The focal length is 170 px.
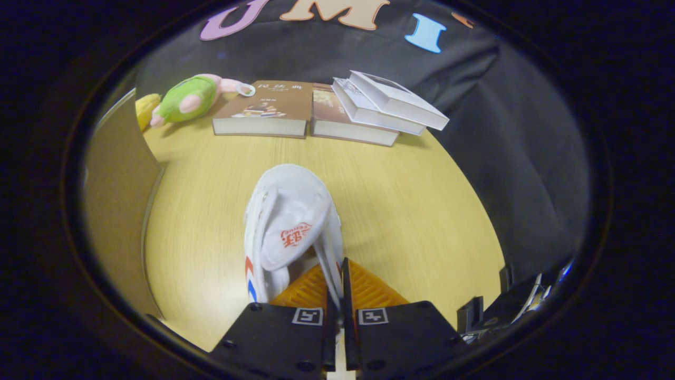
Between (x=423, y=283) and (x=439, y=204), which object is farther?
(x=439, y=204)

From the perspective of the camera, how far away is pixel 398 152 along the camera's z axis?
331 mm

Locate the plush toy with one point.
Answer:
[190, 98]

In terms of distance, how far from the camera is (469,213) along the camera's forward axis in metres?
0.287

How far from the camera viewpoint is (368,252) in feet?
0.614

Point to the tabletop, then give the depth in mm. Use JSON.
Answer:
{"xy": [211, 211], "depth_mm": 158}

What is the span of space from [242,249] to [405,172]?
0.287 metres

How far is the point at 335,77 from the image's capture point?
51.6cm

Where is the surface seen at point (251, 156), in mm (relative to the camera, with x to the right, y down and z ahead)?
(-131, -68, 222)

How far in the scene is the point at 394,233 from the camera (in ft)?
0.697

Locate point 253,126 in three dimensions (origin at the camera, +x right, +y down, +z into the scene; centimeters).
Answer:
(-14.2, -13.1, 23.3)

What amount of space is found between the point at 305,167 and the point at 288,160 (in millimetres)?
27

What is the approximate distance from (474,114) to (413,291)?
0.947 meters

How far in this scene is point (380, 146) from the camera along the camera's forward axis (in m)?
0.327

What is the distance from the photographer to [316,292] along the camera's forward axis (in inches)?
3.68

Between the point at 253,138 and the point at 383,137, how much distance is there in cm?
23.8

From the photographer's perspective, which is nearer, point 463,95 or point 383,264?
point 383,264

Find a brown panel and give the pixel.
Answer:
[118,211]

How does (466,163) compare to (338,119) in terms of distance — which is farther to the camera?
(466,163)

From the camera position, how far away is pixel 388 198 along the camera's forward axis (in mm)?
248
